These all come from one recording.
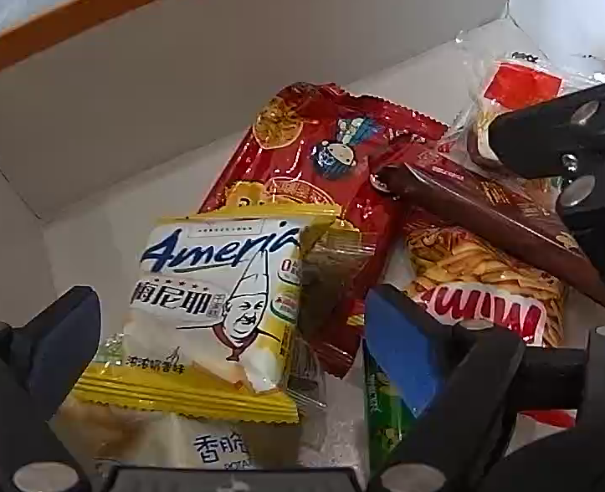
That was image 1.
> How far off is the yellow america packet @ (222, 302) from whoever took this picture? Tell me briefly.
Roughly 186mm.
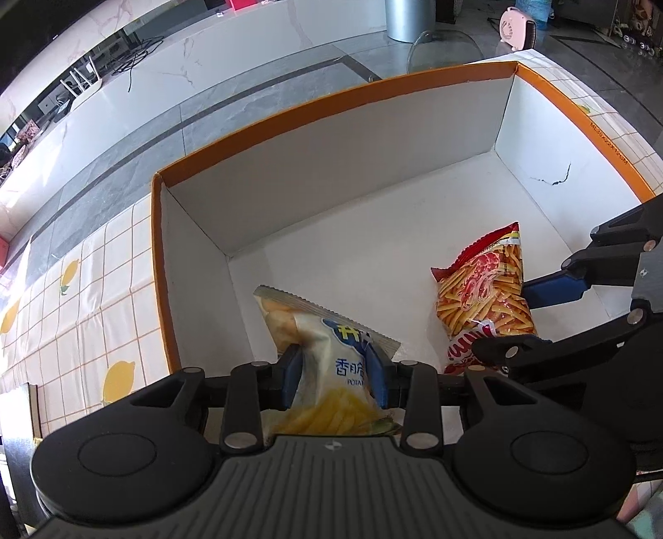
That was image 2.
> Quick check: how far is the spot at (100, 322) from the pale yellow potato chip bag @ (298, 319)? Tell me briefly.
Straight line: 261mm.
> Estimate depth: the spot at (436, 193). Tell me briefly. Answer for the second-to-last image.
241mm.
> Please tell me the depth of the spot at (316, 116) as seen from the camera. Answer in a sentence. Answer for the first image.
Its depth is about 274mm.
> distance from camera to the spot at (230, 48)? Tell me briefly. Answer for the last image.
Roughly 1047mm from the viewpoint.
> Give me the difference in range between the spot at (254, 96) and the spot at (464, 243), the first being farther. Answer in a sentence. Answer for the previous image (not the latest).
It's 66mm deeper.
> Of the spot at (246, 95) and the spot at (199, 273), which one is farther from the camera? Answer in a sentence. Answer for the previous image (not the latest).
The spot at (246, 95) is the more distant one.
